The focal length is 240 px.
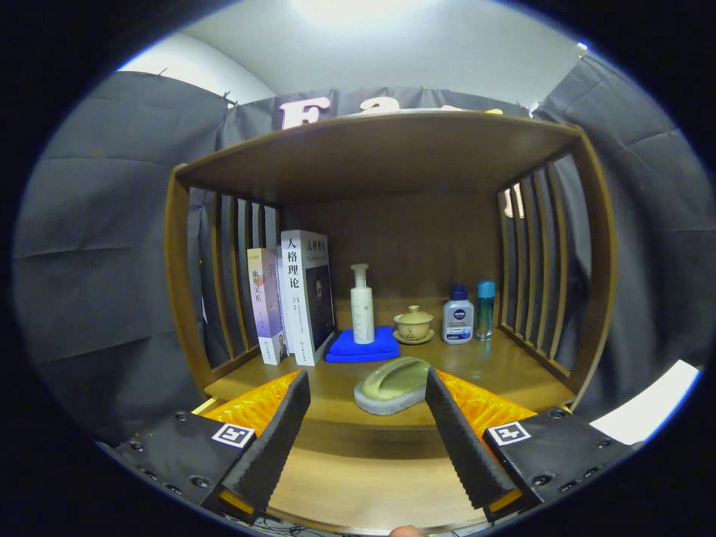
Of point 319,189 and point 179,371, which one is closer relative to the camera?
point 319,189

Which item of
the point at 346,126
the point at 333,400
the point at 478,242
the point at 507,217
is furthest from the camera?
the point at 478,242

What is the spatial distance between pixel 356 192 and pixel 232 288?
0.336 metres

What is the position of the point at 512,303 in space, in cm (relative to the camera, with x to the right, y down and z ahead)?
(33.3, 8.5, 44.9)

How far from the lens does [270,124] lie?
1042 mm

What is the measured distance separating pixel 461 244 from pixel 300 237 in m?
0.354

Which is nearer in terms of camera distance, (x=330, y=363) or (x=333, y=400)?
(x=333, y=400)

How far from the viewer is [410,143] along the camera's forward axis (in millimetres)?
274

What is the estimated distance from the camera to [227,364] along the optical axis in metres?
0.352

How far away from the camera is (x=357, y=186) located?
1.500 feet

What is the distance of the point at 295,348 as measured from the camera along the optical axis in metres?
0.395

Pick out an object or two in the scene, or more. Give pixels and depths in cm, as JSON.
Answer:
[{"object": "wooden countertop", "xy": [508, 373], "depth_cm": 29.3}, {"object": "folded blue cloth", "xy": [362, 348], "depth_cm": 41.8}, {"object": "blue cap", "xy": [458, 294], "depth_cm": 44.2}, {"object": "saucer", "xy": [415, 341], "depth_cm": 45.9}, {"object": "teal bottle", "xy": [485, 309], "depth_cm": 43.2}, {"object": "top shelf", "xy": [373, 149], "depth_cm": 29.3}]

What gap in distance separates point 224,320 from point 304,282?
6.37 inches

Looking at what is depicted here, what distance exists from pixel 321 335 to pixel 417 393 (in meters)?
0.238

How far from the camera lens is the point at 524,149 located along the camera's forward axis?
243 millimetres

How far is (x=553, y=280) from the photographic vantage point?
28.0 centimetres

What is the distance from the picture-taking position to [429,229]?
534 millimetres

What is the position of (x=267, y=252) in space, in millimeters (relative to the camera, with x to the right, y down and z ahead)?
(-157, -33, 403)
